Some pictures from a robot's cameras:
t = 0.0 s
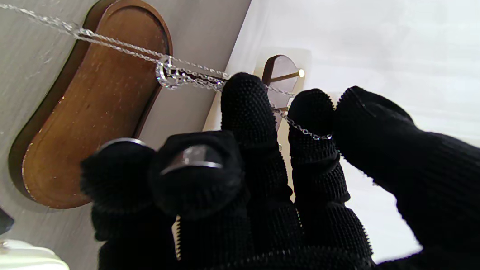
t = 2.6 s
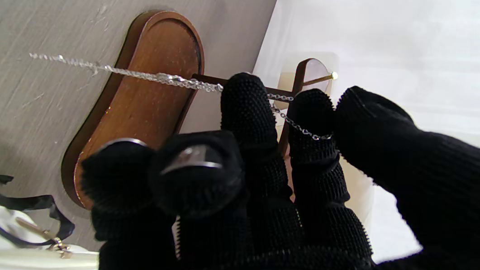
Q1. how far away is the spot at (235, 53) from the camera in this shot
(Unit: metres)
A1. 0.499

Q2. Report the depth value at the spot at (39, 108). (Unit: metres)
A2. 0.201

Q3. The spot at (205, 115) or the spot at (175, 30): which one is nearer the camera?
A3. spot at (175, 30)

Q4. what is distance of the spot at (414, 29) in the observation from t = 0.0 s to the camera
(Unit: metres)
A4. 0.480

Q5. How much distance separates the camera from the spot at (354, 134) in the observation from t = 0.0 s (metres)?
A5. 0.075

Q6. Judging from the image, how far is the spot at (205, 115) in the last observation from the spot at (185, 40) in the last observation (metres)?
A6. 0.147

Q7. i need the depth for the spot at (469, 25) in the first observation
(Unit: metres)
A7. 0.447

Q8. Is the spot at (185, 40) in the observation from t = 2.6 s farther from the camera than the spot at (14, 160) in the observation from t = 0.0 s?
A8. yes

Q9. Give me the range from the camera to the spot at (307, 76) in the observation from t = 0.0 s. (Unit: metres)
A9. 0.523

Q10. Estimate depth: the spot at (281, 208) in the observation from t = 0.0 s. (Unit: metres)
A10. 0.096

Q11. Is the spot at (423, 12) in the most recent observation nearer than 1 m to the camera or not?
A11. yes

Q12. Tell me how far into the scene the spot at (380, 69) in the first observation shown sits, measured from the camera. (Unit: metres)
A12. 0.481

